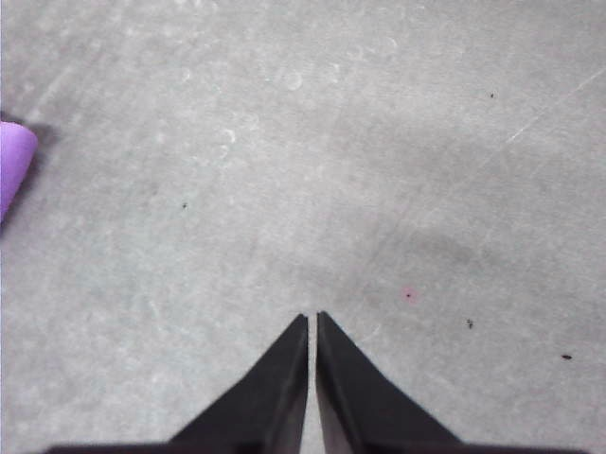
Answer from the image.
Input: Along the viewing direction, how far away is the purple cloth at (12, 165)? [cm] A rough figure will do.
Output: 28
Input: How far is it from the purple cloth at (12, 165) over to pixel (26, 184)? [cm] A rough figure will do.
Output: 3
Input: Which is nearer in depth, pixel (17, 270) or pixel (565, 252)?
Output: pixel (565, 252)
